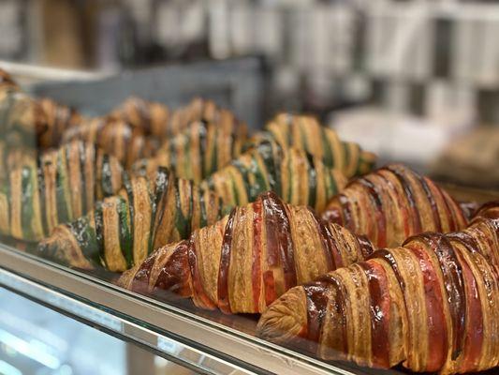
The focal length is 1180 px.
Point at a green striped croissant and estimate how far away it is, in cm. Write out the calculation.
Pixel: (134, 223)
Opposite edges: (42, 255), (212, 193)
Size in pixels = √((212 − 42)² + (255 − 193)²) = 181 px
Real size ≈ 12.2 cm
Depth = focal length × real size ÷ size in pixels = 1180 × 12.2 ÷ 181 = 79.5 cm
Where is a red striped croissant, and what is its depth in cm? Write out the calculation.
Pixel: (248, 258)
Opposite edges: (119, 282), (368, 241)
Size in pixels = √((368 − 119)² + (282 − 241)²) = 252 px
Real size ≈ 15.4 cm
Depth = focal length × real size ÷ size in pixels = 1180 × 15.4 ÷ 252 = 72.1 cm
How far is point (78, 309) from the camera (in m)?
0.737
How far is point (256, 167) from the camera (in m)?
0.873
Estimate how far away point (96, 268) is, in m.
0.770
